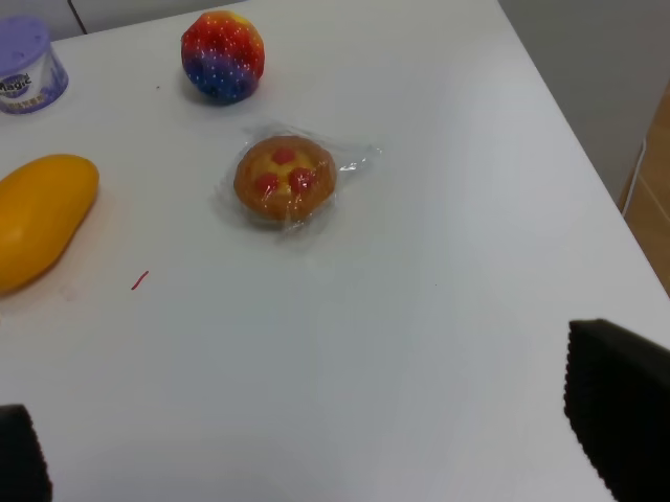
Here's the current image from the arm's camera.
How much distance separates the camera from pixel <348, 103> (centimeters)? Number only.

52.8

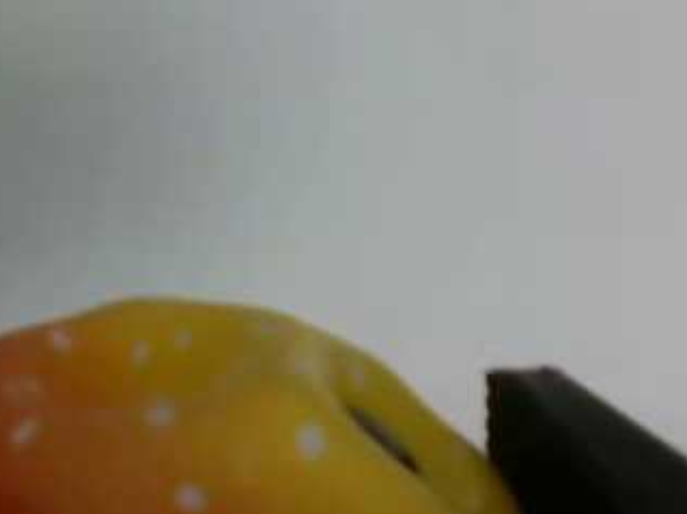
How much distance separates the camera from pixel <632, 9> (centimeters)? Number only.

28.2

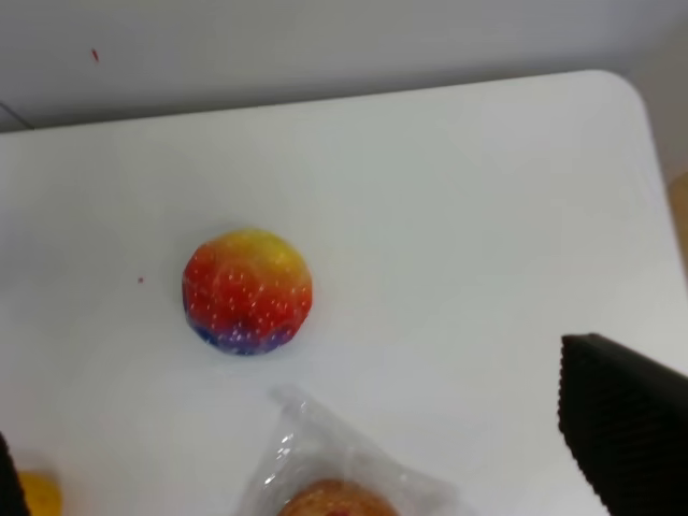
How much distance separates the camera from pixel <513, 87> (centimeters)? Number only.

38.6

